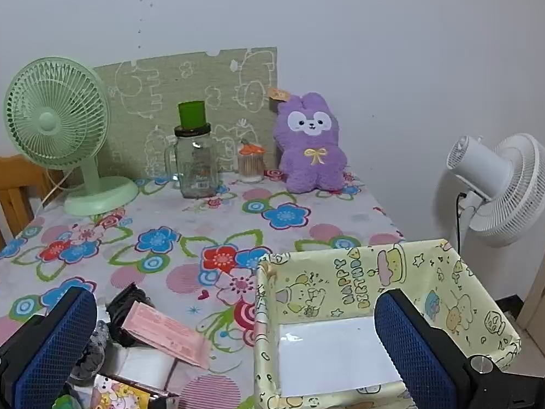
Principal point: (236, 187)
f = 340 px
Operator: Estimate the offset from the camera to the white fan in centimeters, expressed along x right, y down, z forward.
Robot: (62.6, -3.7, 57.9)
Operator: Determine the vector, in centimeters, from the camera's origin to the purple plush, with components along x right, y down, z forward.
Robot: (14.2, -13.6, 65.4)
